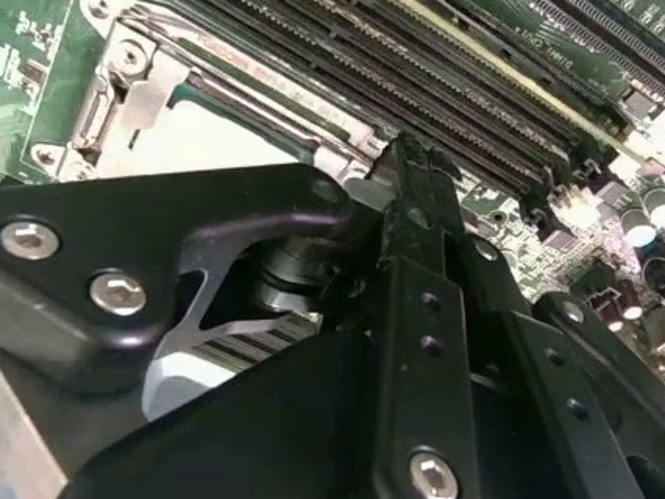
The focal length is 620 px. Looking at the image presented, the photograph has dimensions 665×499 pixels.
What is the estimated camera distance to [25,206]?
0.08 metres

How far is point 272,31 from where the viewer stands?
0.500 ft

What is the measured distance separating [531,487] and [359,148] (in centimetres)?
11.5

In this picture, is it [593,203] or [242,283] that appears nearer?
[242,283]

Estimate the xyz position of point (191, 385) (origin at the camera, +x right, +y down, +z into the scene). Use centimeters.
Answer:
(-5.5, 5.3, 24.9)

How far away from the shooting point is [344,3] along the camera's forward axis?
145mm

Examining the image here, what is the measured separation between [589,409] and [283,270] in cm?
5.3

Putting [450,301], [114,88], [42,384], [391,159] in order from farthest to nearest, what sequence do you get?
[114,88]
[391,159]
[450,301]
[42,384]

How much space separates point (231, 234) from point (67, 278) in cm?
2.6

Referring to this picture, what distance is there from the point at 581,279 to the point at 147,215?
0.514 ft

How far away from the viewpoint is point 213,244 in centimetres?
9.0

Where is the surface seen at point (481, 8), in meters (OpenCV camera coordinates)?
(0.036, -0.059, 0.145)

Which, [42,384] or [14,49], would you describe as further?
[14,49]

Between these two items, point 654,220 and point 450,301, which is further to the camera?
point 654,220

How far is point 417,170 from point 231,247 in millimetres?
58

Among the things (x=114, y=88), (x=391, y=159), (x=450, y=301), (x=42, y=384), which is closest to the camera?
(x=42, y=384)

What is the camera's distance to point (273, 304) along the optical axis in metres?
0.11

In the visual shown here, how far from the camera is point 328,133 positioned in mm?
172

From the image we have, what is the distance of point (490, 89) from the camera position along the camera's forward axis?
0.16 meters

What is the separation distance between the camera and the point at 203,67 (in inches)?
6.34

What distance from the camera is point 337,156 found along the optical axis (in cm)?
17.3

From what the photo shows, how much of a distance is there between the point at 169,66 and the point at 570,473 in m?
0.13

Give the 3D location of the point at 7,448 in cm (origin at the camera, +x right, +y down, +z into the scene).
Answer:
(-3.5, 2.2, 7.1)
